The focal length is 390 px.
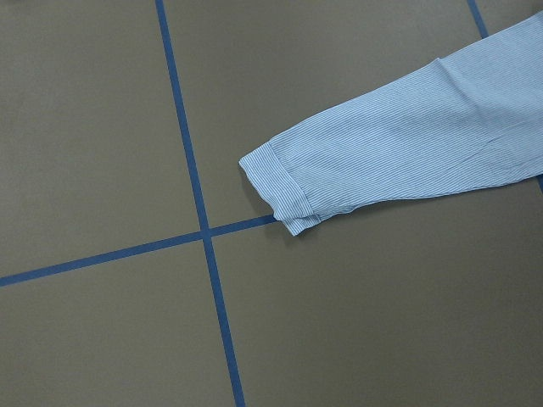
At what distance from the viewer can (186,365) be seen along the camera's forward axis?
1.404 feet

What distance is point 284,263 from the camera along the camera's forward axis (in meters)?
0.45

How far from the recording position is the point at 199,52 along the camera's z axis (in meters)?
0.51

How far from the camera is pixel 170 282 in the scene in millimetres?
446

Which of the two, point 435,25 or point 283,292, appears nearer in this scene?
point 283,292

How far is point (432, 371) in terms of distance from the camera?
1.387 ft

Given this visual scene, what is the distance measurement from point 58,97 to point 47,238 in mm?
179

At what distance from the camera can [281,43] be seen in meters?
0.51

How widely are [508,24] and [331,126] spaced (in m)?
0.28

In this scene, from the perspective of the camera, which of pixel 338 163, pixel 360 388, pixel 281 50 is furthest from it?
pixel 281 50

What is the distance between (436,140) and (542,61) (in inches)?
7.00

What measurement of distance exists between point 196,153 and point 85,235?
16.0 centimetres

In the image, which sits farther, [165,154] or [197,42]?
[197,42]

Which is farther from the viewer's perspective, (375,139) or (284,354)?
(375,139)

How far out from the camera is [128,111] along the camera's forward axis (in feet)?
1.61

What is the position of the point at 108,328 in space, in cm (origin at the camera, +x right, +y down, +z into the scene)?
(-18.1, 13.6, 43.7)

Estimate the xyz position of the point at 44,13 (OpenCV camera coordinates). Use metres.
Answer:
(-0.303, -0.256, 0.523)

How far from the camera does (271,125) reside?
0.48 m

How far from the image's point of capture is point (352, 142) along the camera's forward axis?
47.7 centimetres

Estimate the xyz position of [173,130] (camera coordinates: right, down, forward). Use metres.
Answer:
(-0.121, -0.093, 0.485)

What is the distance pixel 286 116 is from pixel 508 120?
0.27 meters

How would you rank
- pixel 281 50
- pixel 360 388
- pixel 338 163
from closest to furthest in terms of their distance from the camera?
pixel 360 388, pixel 338 163, pixel 281 50

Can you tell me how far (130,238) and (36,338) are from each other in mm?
147
